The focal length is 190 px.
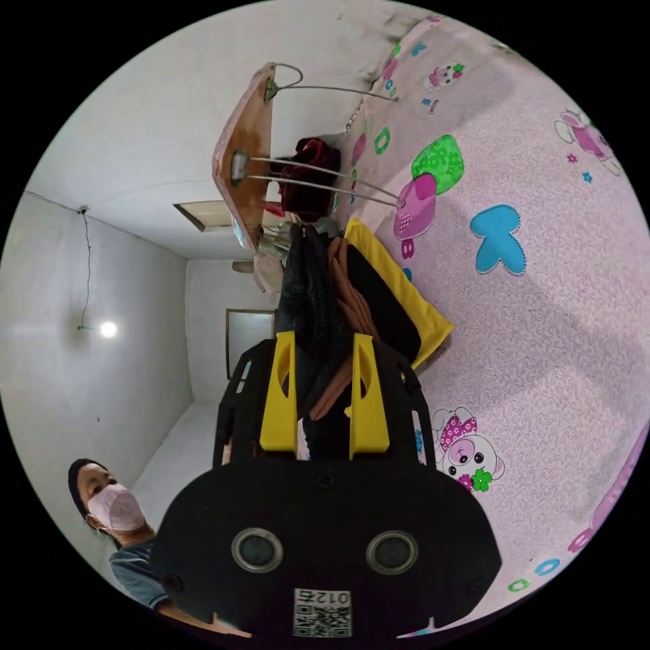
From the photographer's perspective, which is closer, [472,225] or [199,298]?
[472,225]

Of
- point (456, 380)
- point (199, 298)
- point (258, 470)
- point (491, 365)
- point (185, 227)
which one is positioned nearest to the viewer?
point (258, 470)

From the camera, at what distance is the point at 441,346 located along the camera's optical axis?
0.832ft

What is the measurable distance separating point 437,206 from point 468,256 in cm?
10.9

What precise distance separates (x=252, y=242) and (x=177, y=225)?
88.31 inches

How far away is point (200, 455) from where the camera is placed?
96.75 inches

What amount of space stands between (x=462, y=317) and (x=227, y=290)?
4.707 metres

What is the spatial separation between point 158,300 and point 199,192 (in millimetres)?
2693

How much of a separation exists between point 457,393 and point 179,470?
3.719m

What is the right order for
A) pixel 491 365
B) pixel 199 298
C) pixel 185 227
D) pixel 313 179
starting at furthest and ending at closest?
pixel 199 298, pixel 185 227, pixel 313 179, pixel 491 365

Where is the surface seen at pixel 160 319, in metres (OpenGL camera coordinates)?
(-3.158, 0.228, -2.884)

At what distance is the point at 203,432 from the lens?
3004mm

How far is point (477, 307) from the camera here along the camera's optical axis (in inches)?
7.75

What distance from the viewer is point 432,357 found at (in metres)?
0.268

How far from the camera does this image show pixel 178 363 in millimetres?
3621

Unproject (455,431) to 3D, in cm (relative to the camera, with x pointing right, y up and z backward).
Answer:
(18.6, -14.2, -21.0)

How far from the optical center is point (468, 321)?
0.210 m

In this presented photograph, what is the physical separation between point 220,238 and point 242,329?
2.313 m

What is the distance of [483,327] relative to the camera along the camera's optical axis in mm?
188

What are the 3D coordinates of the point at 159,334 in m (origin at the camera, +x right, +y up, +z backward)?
(-3.172, -0.060, -2.863)

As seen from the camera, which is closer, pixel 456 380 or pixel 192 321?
pixel 456 380

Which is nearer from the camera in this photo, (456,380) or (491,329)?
(491,329)

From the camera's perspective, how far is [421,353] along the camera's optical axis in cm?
22.4
